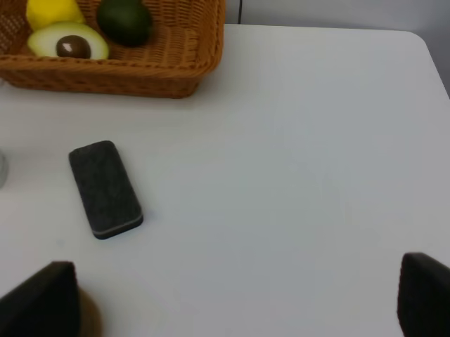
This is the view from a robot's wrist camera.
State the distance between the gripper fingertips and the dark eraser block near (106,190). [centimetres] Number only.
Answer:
32.8
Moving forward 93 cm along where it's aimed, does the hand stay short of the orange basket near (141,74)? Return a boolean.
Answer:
false
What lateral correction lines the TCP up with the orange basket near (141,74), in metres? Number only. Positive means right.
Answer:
-0.093
